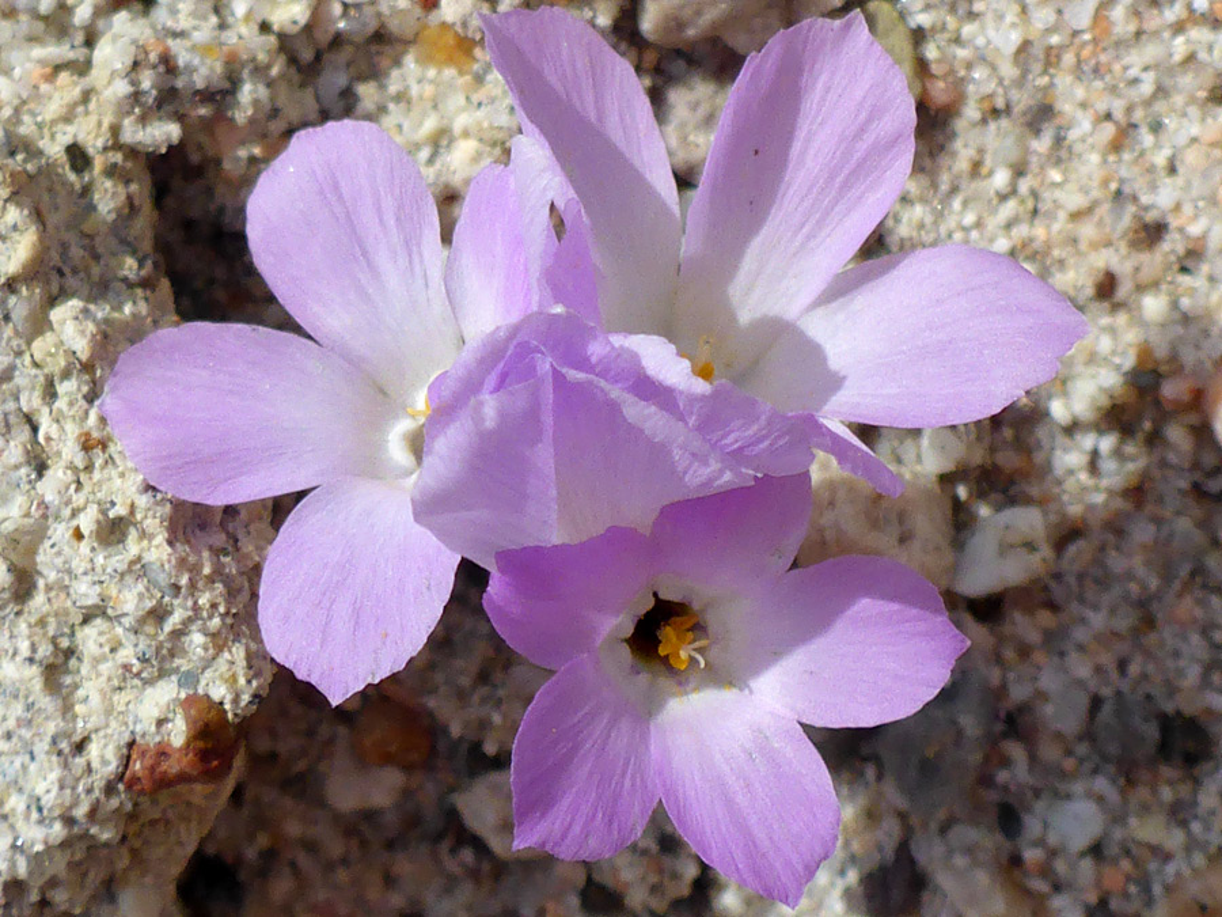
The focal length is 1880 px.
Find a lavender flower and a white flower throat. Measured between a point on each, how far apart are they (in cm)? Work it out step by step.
Lavender flower: at (777, 232), depth ≈ 8.7 cm
White flower throat: at (409, 436), depth ≈ 9.0 cm
Difference across the image ≈ 2.0 cm
Depth difference = 9.0 - 8.7 = 0.3 cm
Total distance = √(difference across the image² + depth difference²) = √(2.0² + 0.3²) = 2.0 cm
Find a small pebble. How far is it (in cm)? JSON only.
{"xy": [1004, 553], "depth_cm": 9.9}
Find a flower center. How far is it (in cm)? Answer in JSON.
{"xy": [668, 636], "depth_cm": 8.5}
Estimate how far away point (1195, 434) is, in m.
0.100
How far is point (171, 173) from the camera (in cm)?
10.2
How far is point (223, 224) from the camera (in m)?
0.102
